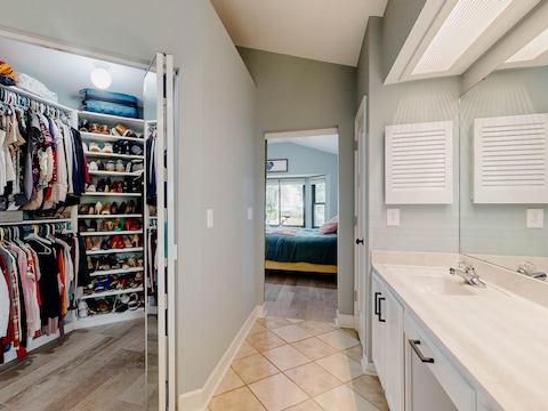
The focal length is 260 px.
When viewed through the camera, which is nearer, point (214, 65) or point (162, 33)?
point (162, 33)

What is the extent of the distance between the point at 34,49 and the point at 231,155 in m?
2.00

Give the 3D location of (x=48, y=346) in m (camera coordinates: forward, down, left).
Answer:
(2.18, 1.32, 2.11)

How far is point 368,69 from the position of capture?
86.5 inches

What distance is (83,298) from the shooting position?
2.55 metres

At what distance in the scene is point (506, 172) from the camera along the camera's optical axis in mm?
1734

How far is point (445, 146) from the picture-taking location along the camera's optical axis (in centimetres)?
199

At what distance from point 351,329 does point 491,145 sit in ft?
6.90

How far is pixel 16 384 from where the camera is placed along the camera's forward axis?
1682 mm

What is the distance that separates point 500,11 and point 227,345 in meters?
2.63

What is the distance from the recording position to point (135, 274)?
2881mm

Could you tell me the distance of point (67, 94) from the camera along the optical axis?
8.75ft

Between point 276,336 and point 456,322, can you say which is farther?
point 276,336

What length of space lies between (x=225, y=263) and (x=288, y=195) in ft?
20.2

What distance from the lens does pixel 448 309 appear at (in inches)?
48.8

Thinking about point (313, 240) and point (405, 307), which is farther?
point (313, 240)

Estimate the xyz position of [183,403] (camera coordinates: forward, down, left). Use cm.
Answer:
(153, 120, 56)

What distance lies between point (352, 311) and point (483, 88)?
224 centimetres

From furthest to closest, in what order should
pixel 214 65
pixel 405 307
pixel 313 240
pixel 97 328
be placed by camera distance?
pixel 313 240, pixel 97 328, pixel 214 65, pixel 405 307

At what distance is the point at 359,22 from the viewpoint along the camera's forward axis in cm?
229

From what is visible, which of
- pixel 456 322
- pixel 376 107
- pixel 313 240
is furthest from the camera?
pixel 313 240

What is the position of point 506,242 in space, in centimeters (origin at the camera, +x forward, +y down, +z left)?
(170, 21, -130)

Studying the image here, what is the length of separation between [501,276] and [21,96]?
380 cm
